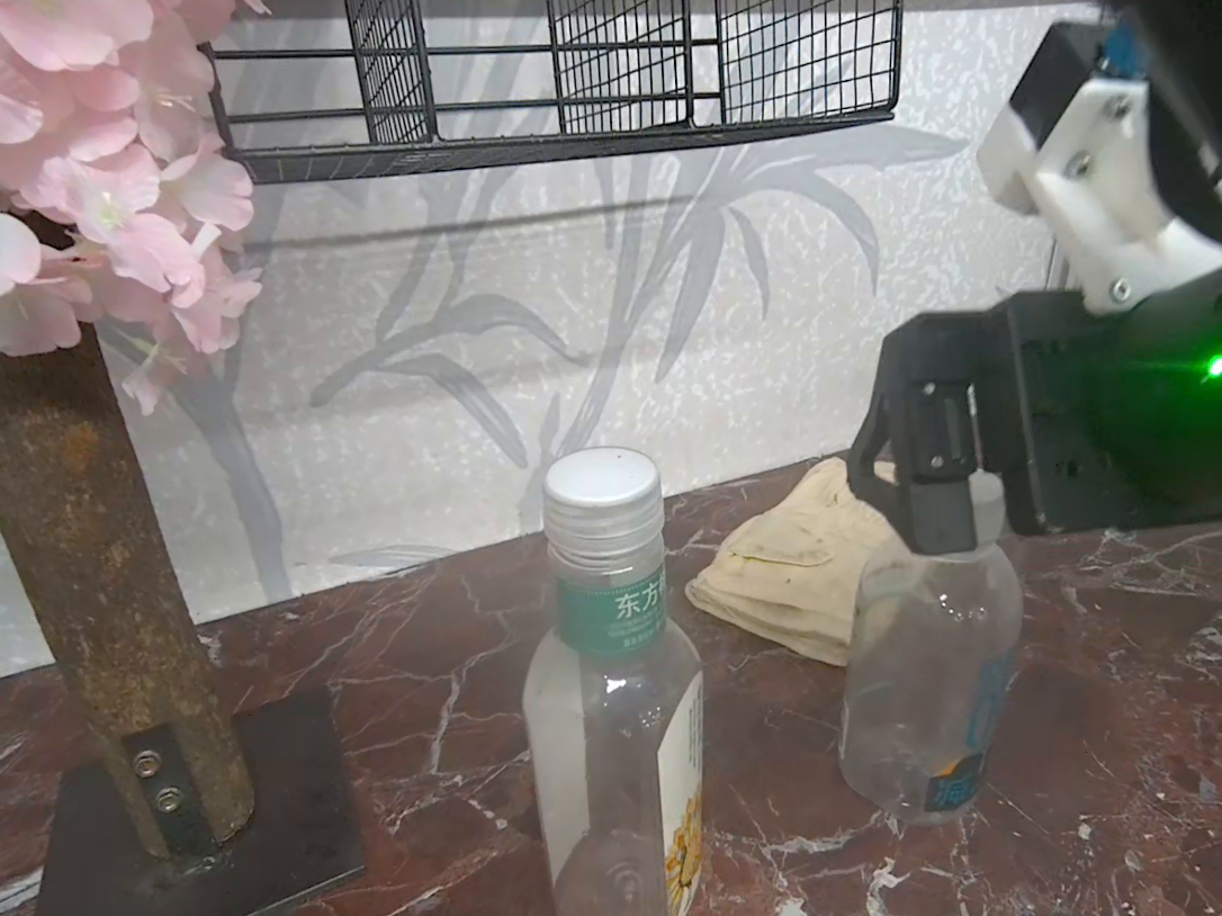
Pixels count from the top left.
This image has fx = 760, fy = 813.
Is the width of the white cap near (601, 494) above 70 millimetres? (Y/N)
N

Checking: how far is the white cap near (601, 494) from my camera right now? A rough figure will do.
243 millimetres

